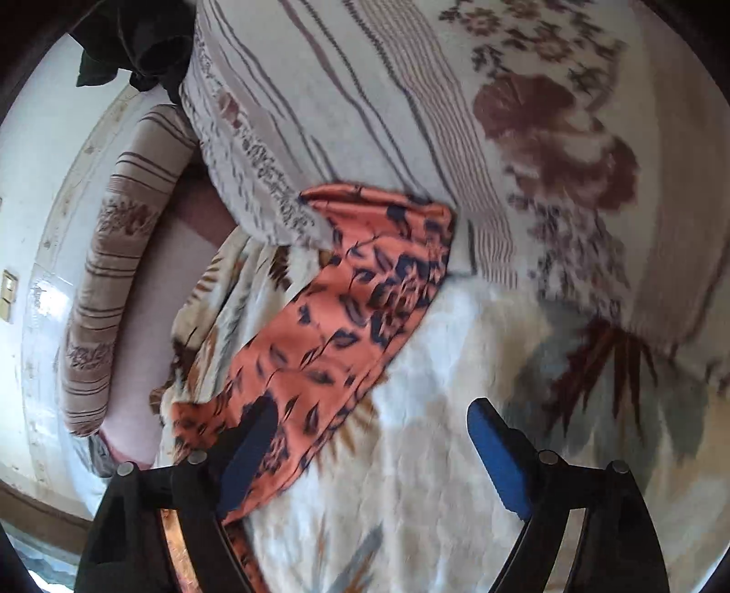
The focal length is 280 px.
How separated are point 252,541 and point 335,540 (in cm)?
12.2

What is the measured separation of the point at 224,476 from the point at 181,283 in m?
0.515

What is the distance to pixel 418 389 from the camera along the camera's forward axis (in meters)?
0.146

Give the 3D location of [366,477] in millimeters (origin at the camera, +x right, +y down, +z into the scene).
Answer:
(-2, 89, 142)

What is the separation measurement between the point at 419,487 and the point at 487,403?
59mm

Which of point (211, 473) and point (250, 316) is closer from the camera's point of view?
point (211, 473)

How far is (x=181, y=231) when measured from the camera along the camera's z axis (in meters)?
0.435

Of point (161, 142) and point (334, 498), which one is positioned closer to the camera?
point (334, 498)

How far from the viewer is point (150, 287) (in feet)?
1.412

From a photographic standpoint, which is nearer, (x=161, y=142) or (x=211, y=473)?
(x=211, y=473)

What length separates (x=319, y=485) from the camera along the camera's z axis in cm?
16.2

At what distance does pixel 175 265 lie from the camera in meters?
0.440

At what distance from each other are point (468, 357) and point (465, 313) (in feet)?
0.083

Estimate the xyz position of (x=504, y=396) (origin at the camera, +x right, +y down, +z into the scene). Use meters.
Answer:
(0.061, 0.034, 0.113)

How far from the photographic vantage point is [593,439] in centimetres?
7.8

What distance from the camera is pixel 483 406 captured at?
9.6 centimetres

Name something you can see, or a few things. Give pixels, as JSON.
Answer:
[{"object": "striped bolster", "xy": [119, 255]}, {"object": "striped floral cushion", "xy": [410, 114]}]

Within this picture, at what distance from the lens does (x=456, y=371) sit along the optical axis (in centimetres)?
13.5
